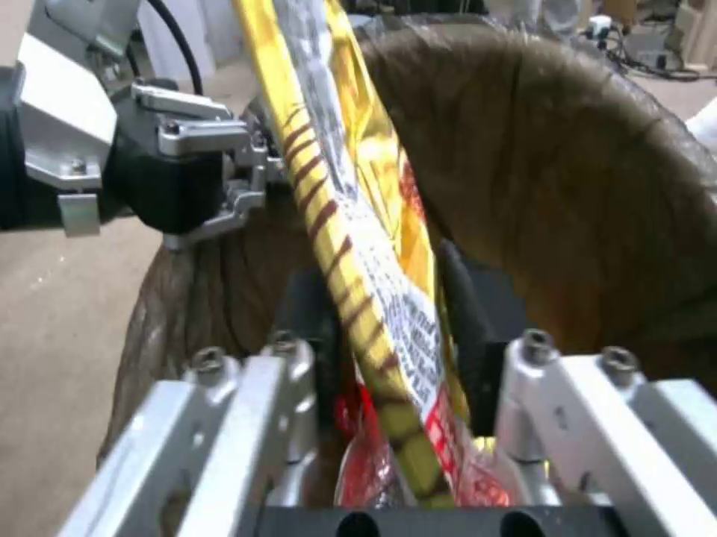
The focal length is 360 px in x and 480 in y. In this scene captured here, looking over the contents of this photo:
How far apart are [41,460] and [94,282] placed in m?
0.454

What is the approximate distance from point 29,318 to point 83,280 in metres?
0.129

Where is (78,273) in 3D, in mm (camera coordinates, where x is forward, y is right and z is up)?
(1021, -792, -15)

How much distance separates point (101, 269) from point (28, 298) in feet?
0.570

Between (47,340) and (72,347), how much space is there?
8.4 cm

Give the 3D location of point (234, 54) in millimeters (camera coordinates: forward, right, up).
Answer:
(2784, -963, 1220)

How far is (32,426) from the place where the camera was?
0.678 metres

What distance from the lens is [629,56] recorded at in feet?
5.462

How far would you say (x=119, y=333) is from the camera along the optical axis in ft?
2.729

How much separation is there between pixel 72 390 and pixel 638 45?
2372 millimetres

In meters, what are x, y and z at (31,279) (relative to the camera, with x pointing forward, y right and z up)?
(1.030, -0.932, -0.028)

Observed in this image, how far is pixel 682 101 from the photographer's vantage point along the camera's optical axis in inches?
52.73

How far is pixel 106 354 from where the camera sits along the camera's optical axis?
0.792 m

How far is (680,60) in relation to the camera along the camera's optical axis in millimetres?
1564

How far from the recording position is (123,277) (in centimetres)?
98.5

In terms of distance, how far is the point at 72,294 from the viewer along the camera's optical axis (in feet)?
3.142

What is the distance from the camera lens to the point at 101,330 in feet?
2.779
